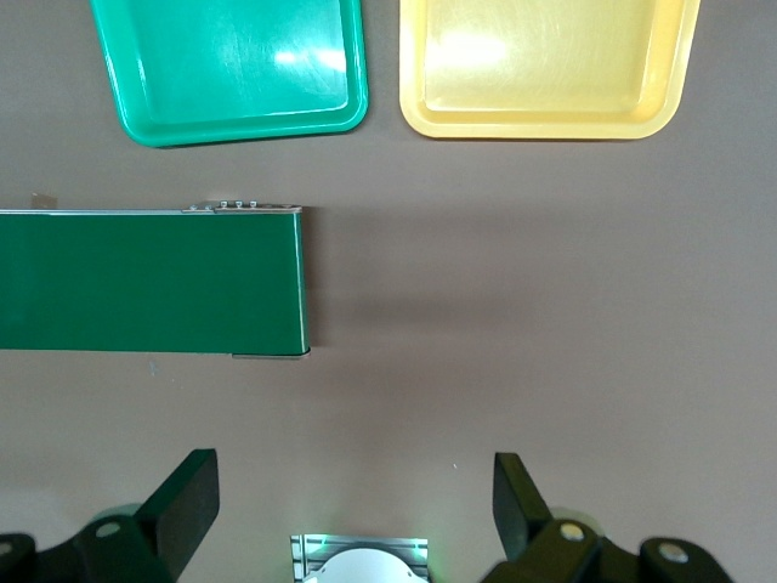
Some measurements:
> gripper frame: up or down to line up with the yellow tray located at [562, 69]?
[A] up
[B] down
A
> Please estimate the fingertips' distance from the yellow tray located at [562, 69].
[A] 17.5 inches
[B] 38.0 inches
A
